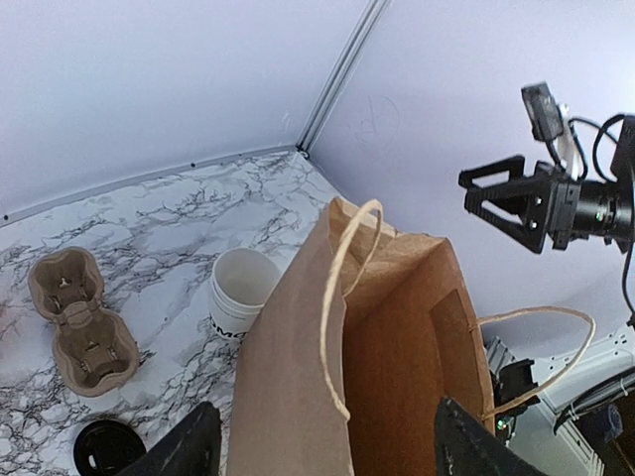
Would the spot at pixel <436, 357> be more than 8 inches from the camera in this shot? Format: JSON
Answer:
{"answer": true}
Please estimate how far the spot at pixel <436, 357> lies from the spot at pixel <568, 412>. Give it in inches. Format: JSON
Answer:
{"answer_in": 27.4}
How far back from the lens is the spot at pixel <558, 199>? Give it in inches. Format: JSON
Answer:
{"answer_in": 8.7}
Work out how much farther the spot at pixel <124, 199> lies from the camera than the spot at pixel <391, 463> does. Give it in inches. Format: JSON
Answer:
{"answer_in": 11.0}
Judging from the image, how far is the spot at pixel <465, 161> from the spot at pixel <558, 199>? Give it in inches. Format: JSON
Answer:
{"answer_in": 18.8}
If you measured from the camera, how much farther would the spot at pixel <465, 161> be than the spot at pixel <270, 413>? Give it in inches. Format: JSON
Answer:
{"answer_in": 16.3}
